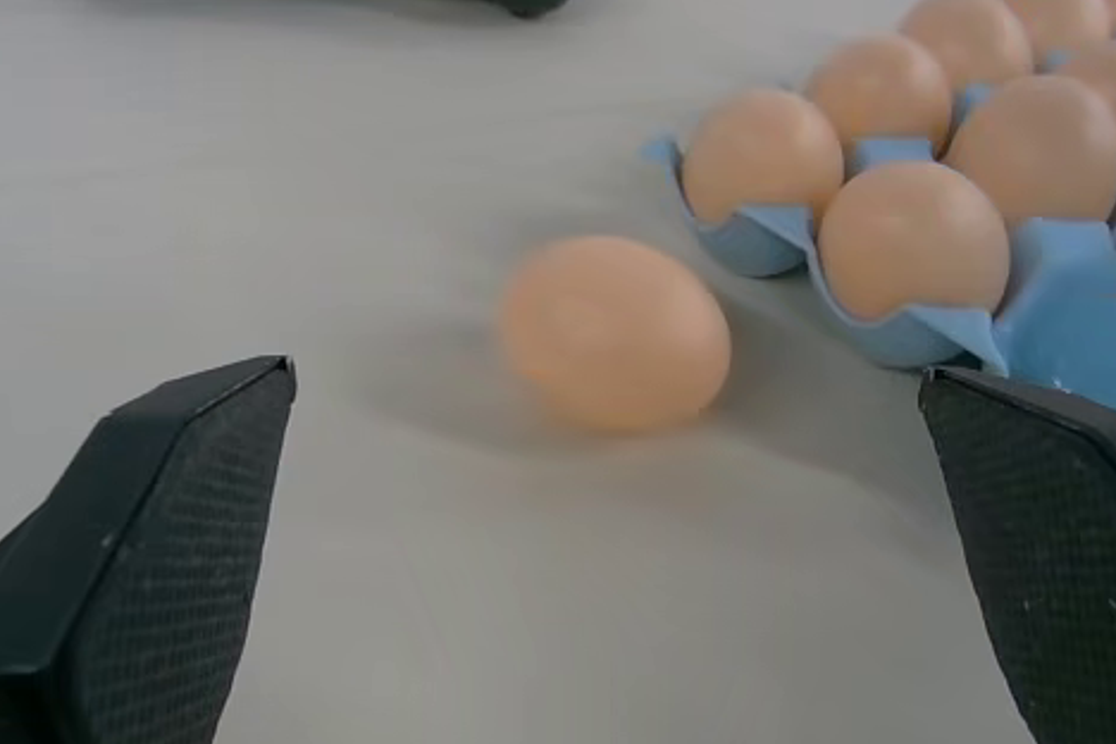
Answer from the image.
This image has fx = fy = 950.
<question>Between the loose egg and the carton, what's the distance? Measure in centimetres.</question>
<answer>9.8</answer>
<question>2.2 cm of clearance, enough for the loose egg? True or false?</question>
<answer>False</answer>
